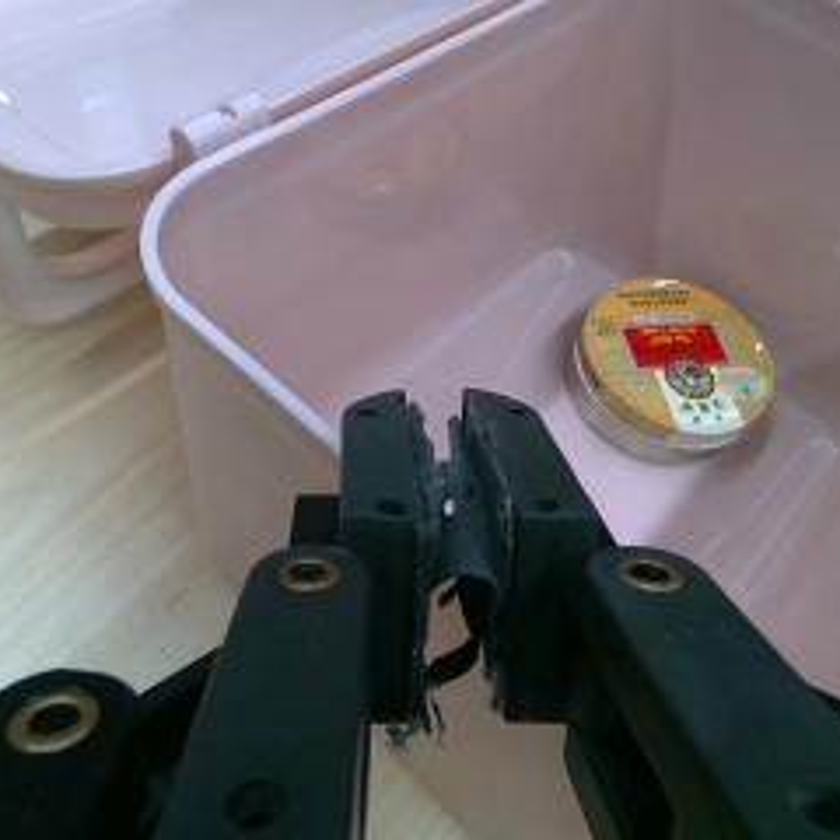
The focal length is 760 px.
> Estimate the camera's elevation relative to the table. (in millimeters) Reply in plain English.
It's 226 mm up.
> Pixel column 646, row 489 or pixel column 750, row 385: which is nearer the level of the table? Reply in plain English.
Pixel column 646, row 489 is lower.
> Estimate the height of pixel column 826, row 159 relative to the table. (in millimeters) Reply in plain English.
It's 89 mm up.
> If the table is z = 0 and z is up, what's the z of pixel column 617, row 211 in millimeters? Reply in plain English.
Its height is 30 mm.
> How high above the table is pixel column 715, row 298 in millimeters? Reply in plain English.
It's 27 mm up.
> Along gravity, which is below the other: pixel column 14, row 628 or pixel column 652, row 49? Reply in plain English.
Pixel column 14, row 628 is lower.
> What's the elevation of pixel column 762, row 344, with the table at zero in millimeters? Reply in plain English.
It's 27 mm up.
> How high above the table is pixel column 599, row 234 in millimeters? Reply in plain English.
Its height is 16 mm.
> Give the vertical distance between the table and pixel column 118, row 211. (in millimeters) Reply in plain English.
Its height is 105 mm.
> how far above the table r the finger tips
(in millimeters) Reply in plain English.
The tips are 128 mm up.
